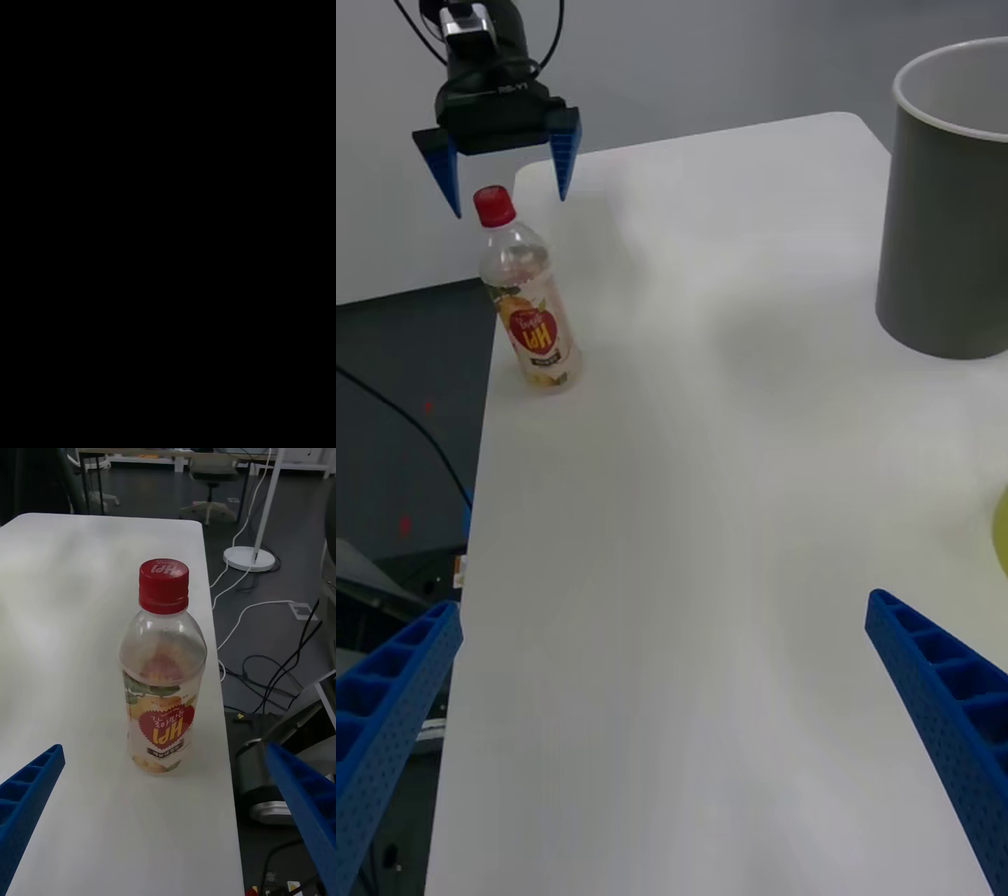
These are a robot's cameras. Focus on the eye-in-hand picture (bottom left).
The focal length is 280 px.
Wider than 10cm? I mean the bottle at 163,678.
No

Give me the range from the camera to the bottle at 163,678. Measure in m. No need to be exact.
0.19m

